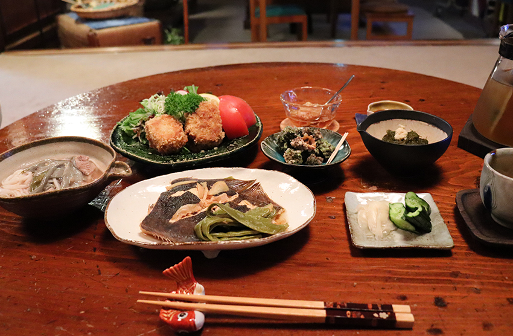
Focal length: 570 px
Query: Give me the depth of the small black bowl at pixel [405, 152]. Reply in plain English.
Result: The estimated depth of the small black bowl at pixel [405, 152] from the camera is 0.680m.
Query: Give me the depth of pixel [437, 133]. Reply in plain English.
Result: The estimated depth of pixel [437, 133] from the camera is 0.736m.
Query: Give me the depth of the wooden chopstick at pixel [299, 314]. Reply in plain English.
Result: The estimated depth of the wooden chopstick at pixel [299, 314] from the camera is 0.516m.
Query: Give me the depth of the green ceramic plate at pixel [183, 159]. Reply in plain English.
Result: The estimated depth of the green ceramic plate at pixel [183, 159] from the camera is 0.738m.
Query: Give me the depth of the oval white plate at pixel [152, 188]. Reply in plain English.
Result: The estimated depth of the oval white plate at pixel [152, 188] from the camera is 0.678m.
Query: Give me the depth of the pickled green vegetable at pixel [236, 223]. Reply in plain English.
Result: The estimated depth of the pickled green vegetable at pixel [236, 223] from the camera is 0.595m.
